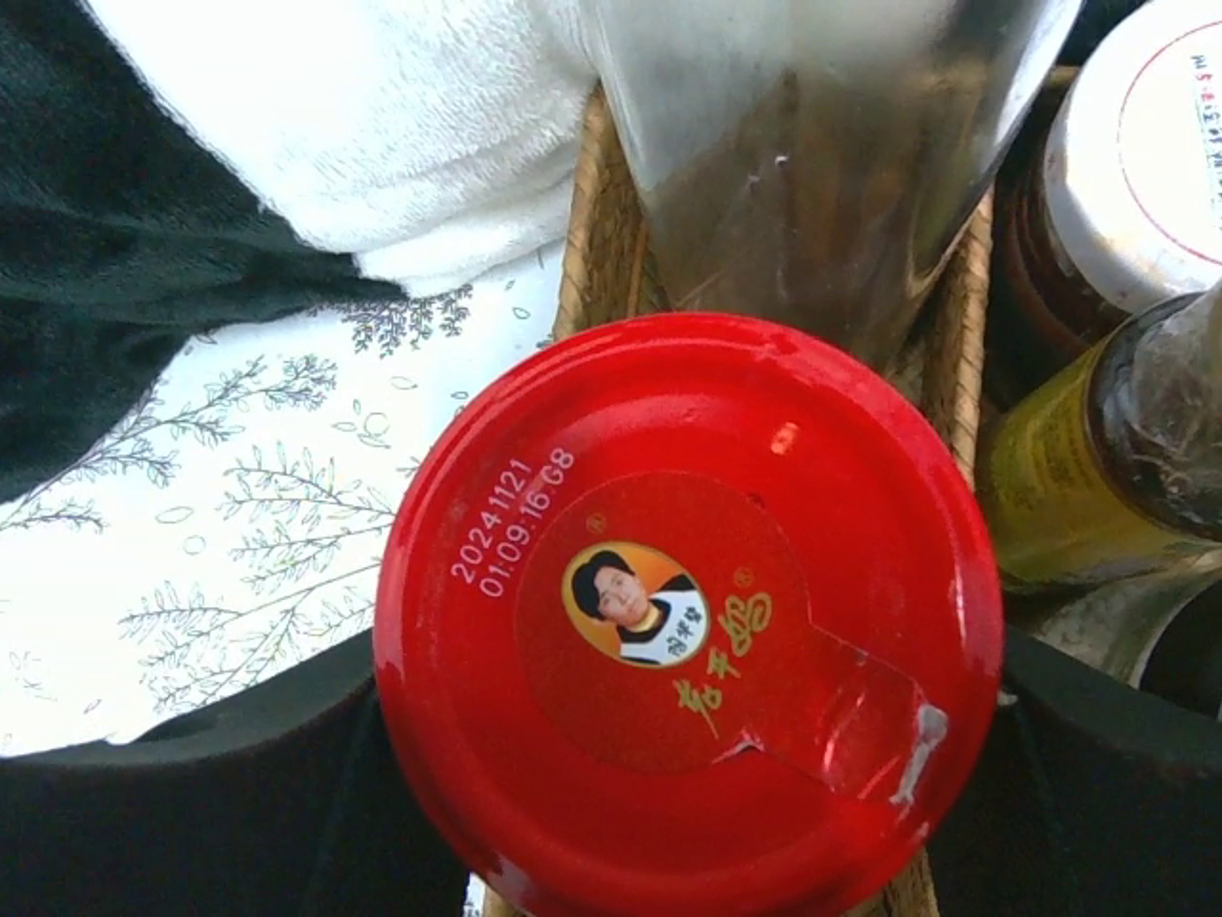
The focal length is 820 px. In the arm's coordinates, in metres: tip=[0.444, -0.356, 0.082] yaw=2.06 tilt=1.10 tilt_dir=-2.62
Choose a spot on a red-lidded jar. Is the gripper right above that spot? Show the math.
Red-lidded jar: pixel (686, 612)
Spot straight below the gripper: (704, 571)
Gap right in the picture: about 0.002 m
Gap up in the picture: about -0.010 m
Picture right, in the arm's axes = (cos(yaw), sin(yaw)) = (cos(2.06), sin(2.06)) = (-0.470, 0.883)
Picture up, in the arm's axes = (-sin(yaw), cos(yaw)) = (-0.883, -0.470)
Move = gap right * picture right + gap up * picture up = 0.002 * (-0.470, 0.883) + (-0.010) * (-0.883, -0.470) = (0.008, 0.006) m
New position = tip + move = (0.444, -0.356) + (0.008, 0.006) = (0.452, -0.350) m
Length of the move = sqrt(0.008^2 + 0.006^2) = 0.010 m
Lined up (within 0.02 m)? 0.010 < 0.02, so yes
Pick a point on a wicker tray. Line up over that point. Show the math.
Wicker tray: pixel (600, 249)
Spot straight below the gripper: (704, 571)
Gap right in the picture: about -0.025 m
Gap up in the picture: about 0.074 m
Picture right, in the arm's axes = (cos(yaw), sin(yaw)) = (cos(2.06), sin(2.06)) = (-0.470, 0.883)
Picture up, in the arm's axes = (-sin(yaw), cos(yaw)) = (-0.883, -0.470)
Move = gap right * picture right + gap up * picture up = -0.025 * (-0.470, 0.883) + 0.074 * (-0.883, -0.470) = (-0.054, -0.057) m
New position = tip + move = (0.444, -0.356) + (-0.054, -0.057) = (0.390, -0.413) m
Length of the move = sqrt((-0.054)^2 + (-0.057)^2) = 0.079 m
Lined up before the move (within 0.02 m)? 0.079 >= 0.02, so no
